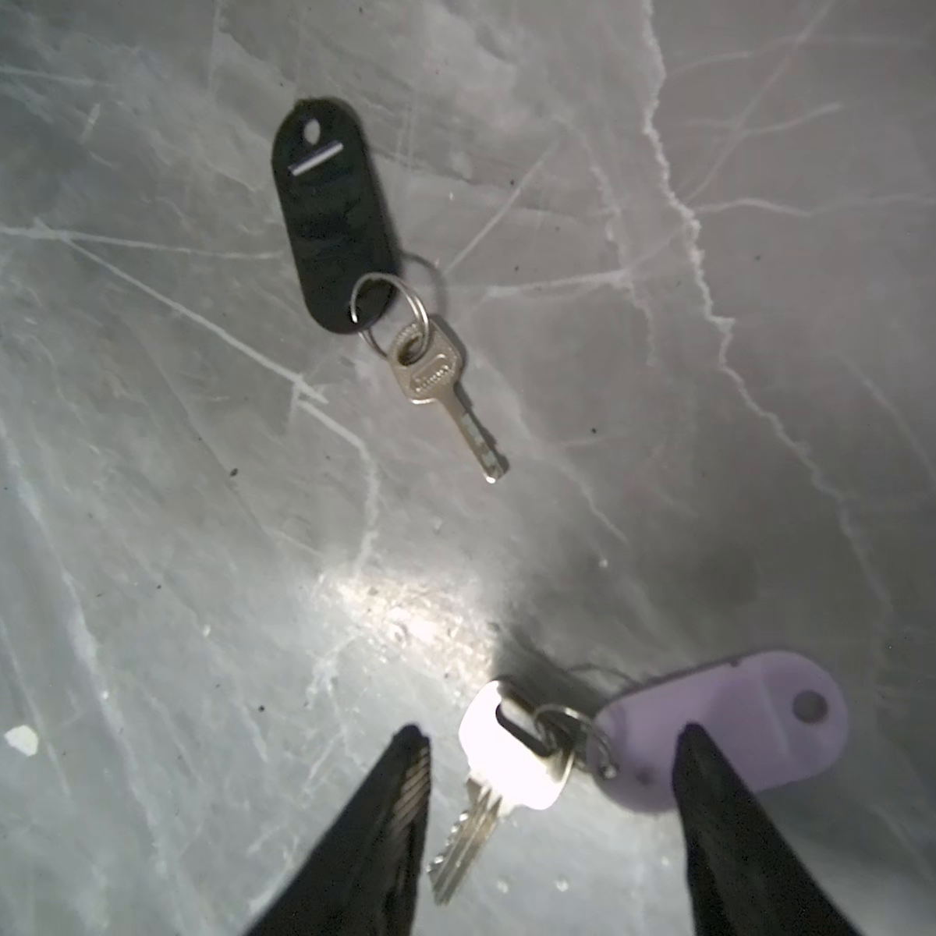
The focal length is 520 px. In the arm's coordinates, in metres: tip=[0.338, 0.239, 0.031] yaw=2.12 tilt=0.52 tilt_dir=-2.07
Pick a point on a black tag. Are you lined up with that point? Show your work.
Black tag: at (333, 220)
Going straight down, the gripper lands at: (561, 706)
Offset right in the image ≈ -0.048 m
Offset up in the image ≈ 0.097 m
Image right, in the arm's axes = (cos(yaw), sin(yaw)) = (cos(2.12), sin(2.12)) = (-0.522, 0.853)
Image up, in the arm's axes = (-sin(yaw), cos(yaw)) = (-0.853, -0.522)
Move = offset right × image right + offset up × image up = -0.048 × (-0.522, 0.853) + 0.097 × (-0.853, -0.522) = (-0.058, -0.092) m
New position = tip + move = (0.338, 0.239) + (-0.058, -0.092) = (0.280, 0.147) m
Distance to move = √((-0.058)² + (-0.092)²) = 0.109 m
Lined up (within 0.02 m)? 0.109 ≥ 0.02, so no
